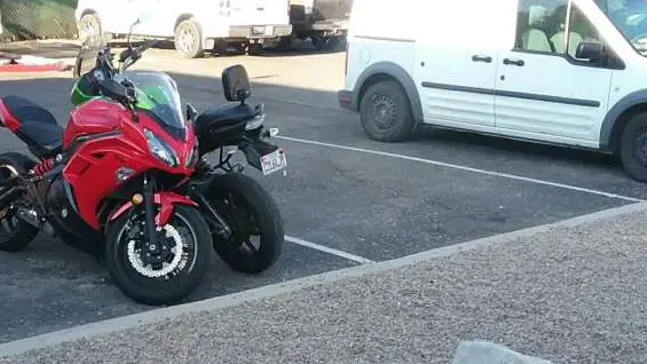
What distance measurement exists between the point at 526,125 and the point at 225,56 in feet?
47.2

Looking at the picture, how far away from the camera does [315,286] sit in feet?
21.0

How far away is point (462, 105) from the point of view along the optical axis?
12.1m

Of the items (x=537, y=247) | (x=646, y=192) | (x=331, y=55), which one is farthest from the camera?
(x=331, y=55)

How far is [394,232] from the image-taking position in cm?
860

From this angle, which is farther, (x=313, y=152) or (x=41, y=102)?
(x=41, y=102)

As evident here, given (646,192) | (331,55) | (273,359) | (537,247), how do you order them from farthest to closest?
(331,55), (646,192), (537,247), (273,359)

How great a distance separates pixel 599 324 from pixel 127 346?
2382 mm

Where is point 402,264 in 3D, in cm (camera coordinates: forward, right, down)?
(701, 48, 51)

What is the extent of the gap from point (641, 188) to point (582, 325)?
5118mm

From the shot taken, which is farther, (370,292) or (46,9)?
(46,9)

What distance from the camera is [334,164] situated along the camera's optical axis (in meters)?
11.4

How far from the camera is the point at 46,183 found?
7098mm

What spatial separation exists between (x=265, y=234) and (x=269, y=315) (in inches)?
44.9

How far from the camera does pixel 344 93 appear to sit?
13.3m

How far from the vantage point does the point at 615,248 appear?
24.7 ft

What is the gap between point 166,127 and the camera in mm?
6518

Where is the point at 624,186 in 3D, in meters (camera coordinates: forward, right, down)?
(10.75, 2.75, 0.04)

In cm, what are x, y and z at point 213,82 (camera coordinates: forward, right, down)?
(1943, -188, -170)

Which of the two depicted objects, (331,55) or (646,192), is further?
(331,55)

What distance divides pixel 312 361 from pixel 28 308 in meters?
2.08

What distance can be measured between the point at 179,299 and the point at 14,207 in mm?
1673

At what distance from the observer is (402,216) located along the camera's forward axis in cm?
914
